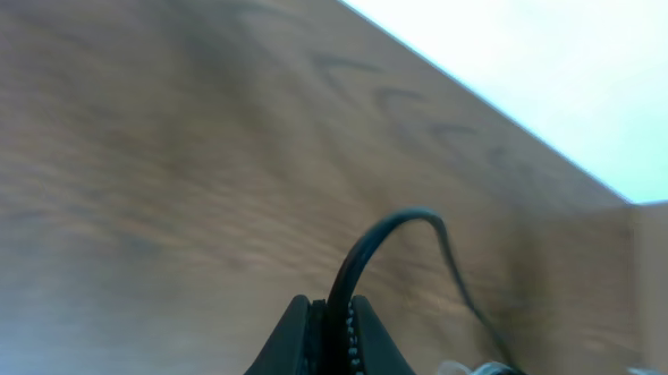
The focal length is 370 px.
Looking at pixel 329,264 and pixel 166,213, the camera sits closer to pixel 166,213.
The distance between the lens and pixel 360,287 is forty-one centimetres.
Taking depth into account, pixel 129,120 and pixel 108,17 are nine centimetres apart.
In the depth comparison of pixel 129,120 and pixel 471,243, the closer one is pixel 129,120.
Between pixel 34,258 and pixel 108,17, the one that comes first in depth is pixel 34,258.
